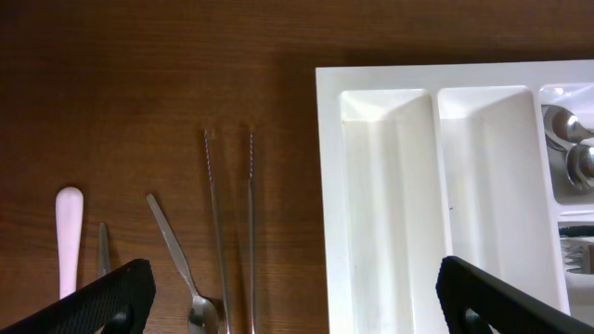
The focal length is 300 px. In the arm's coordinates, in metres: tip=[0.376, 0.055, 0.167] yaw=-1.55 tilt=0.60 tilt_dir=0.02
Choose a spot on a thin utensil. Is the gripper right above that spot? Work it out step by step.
Thin utensil: at (211, 174)
Where the gripper would land: (296, 233)
Error right in the image ≈ -0.077 m
Error up in the image ≈ 0.052 m
Image right, in the arm's axes = (cos(yaw), sin(yaw)) = (cos(-1.55), sin(-1.55)) = (0.021, -1.000)
Image up, in the arm's axes = (-sin(yaw), cos(yaw)) = (1.000, 0.021)
Move = error right × image right + error up × image up = -0.077 × (0.021, -1.000) + 0.052 × (1.000, 0.021) = (0.050, 0.078) m
New position = tip + move = (0.376, 0.055) + (0.050, 0.078) = (0.426, 0.133) m
Length of the move = √(0.050² + 0.078²) = 0.093 m
Lined up (within 0.02 m)? 0.093 ≥ 0.02, so no
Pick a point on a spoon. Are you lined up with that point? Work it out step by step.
Spoon: at (205, 319)
Where the gripper would land: (296, 233)
Error right in the image ≈ -0.076 m
Error up in the image ≈ -0.073 m
Image right, in the arm's axes = (cos(yaw), sin(yaw)) = (cos(-1.55), sin(-1.55)) = (0.021, -1.000)
Image up, in the arm's axes = (-sin(yaw), cos(yaw)) = (1.000, 0.021)
Move = error right × image right + error up × image up = -0.076 × (0.021, -1.000) + (-0.073) × (1.000, 0.021) = (-0.075, 0.074) m
New position = tip + move = (0.376, 0.055) + (-0.075, 0.074) = (0.301, 0.129) m
Length of the move = √((-0.075)² + 0.074²) = 0.105 m
Lined up (within 0.02 m)? 0.105 ≥ 0.02, so no
